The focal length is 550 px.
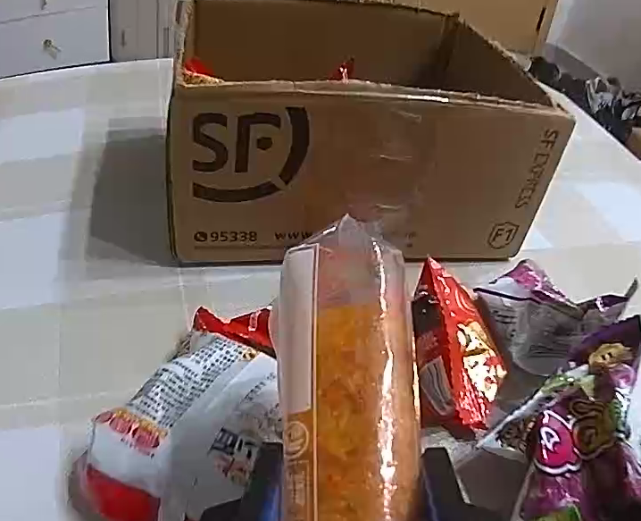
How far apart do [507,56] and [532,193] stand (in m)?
0.093

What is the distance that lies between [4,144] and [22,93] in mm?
103

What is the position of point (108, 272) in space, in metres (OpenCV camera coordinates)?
(-0.115, 0.004, 0.285)

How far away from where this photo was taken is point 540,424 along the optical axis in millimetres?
188

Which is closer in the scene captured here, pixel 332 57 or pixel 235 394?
pixel 235 394

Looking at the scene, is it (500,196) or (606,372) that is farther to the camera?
(500,196)

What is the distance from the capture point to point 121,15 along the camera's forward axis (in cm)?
134.0

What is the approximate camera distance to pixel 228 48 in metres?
0.365

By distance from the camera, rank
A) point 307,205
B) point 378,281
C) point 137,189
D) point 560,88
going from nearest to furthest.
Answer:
1. point 378,281
2. point 307,205
3. point 137,189
4. point 560,88

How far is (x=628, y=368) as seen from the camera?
0.188 metres

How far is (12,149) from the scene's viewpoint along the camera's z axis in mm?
374

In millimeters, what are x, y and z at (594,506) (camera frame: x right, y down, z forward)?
(102, 90, 173)

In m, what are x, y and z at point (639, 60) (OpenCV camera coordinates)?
(1.329, -0.896, 1.960)

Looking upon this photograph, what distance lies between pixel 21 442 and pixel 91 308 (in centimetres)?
8.1

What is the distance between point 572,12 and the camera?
230.9 centimetres

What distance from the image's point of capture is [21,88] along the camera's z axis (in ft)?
1.503

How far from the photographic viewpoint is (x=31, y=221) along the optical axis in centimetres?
31.1

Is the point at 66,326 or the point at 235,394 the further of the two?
the point at 66,326

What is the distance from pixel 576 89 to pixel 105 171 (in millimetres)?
1867

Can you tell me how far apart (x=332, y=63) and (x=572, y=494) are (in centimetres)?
32.3

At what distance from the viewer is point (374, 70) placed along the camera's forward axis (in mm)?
394

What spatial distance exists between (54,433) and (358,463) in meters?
0.162

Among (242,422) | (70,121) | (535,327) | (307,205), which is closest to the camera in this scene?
(242,422)
